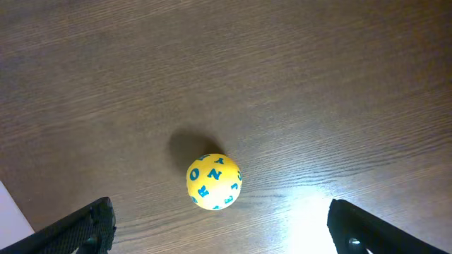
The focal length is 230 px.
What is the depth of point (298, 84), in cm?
30.2
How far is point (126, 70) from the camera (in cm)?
28.5
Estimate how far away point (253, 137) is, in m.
0.31
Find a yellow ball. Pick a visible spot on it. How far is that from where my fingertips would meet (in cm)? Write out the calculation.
Where the fingertips would meet: at (223, 210), depth ≈ 9.5 cm
Yellow ball: at (214, 175), depth ≈ 24.7 cm
Ahead = object depth − fingertip depth = 24.7 − 9.5 = 15.2 cm
Right of the fingertips ≈ -1.0 cm
Down from the fingertips ≈ 1.8 cm
Total distance = √(ahead² + right² + down²) = √(15.2² + (-1.0)² + 1.8²) = 15.3 cm
